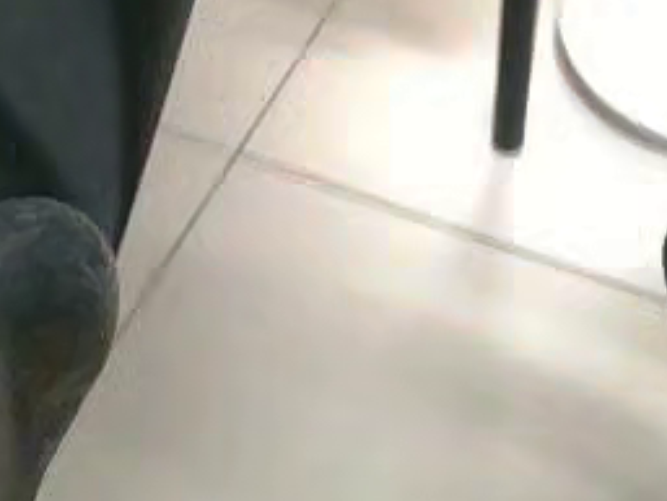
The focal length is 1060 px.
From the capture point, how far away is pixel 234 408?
2.765ft

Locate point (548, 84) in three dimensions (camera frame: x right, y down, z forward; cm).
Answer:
(19.6, -15.3, 95.7)

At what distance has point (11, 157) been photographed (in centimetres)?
19.9

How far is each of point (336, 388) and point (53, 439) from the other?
0.754 metres

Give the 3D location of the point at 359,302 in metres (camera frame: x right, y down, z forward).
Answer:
(0.020, 0.041, 0.875)

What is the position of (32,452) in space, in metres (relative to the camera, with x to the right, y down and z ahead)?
(-0.025, 0.017, 0.089)

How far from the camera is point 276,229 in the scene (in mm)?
914

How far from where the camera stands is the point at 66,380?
9.2 cm

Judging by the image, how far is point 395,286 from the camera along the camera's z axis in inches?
34.66

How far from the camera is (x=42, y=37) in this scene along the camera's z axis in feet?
0.660

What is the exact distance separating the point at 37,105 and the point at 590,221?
0.738 meters

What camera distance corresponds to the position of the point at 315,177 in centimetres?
93.7

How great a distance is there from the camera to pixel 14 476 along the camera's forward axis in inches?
3.30

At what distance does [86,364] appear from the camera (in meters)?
0.096

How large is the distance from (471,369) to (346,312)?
11.0cm
